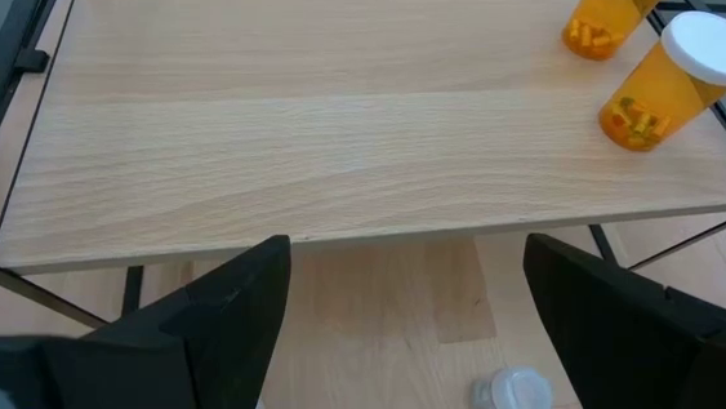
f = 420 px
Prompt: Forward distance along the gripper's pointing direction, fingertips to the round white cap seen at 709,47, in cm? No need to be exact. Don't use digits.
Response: ten centimetres

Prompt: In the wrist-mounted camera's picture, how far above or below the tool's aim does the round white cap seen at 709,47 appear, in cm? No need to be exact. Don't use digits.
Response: up: five centimetres

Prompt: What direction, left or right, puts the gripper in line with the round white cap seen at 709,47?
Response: right

